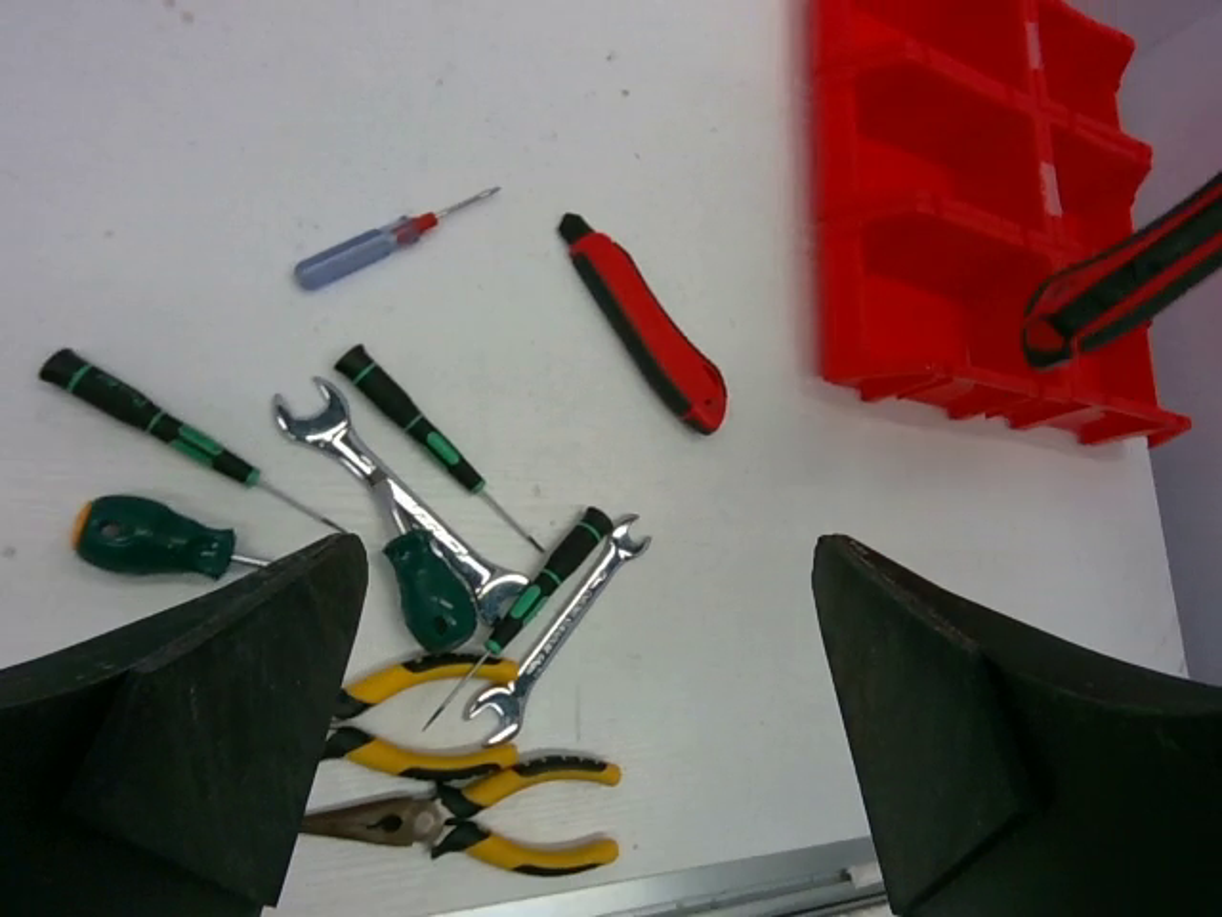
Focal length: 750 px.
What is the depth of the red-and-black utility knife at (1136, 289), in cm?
33.8
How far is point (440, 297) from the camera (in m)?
0.421
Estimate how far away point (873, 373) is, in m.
0.487
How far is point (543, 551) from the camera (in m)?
0.416
